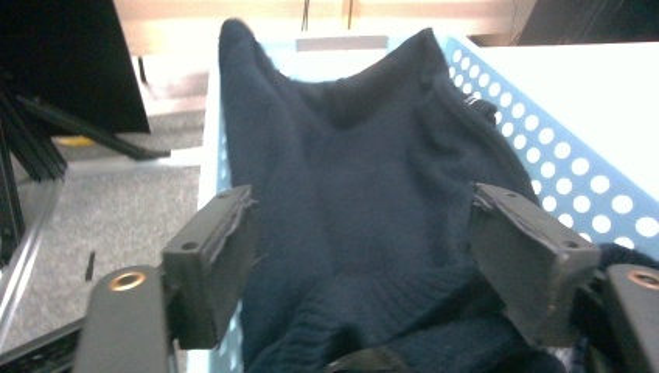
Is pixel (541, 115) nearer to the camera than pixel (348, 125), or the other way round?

Pixel (541, 115).

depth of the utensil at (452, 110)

Can't see any utensil.

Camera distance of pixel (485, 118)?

23.9 centimetres.

